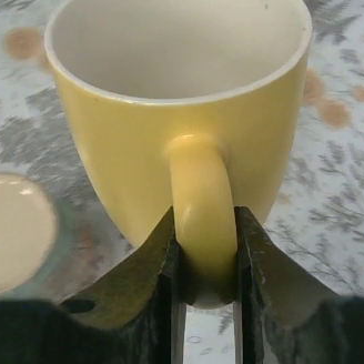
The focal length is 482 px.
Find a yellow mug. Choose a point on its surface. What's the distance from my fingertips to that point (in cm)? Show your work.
Where the fingertips would meet: pixel (210, 215), depth ≈ 14.9 cm
Yellow mug: pixel (182, 73), depth ≈ 19.3 cm
Forward = object depth - fingertip depth = 19.3 - 14.9 = 4.4 cm
Right of the fingertips ≈ -1.2 cm
Down from the fingertips ≈ -5.1 cm
Total distance = √(forward² + right² + down²) = √(4.4² + (-1.2)² + (-5.1)²) = 6.8 cm
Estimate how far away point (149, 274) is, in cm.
8.9
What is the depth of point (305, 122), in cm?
46.5
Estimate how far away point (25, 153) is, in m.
0.446
